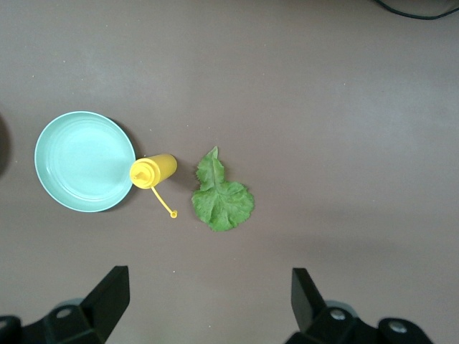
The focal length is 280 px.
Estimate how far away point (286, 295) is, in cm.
60.1
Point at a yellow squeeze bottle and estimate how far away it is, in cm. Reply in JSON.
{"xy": [148, 171], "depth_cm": 41.2}
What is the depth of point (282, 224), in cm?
57.7
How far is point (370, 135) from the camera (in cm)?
54.8
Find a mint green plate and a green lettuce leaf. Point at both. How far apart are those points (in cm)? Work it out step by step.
Mint green plate: at (84, 157), depth ≈ 55.5 cm
Green lettuce leaf: at (224, 203), depth ≈ 56.2 cm
Difference in the image plane ≈ 29.5 cm
Depth difference = 56.2 − 55.5 = 0.7 cm
Total distance = √(difference in the image plane² + depth difference²) = √(29.5² + 0.7²) = 29.5 cm
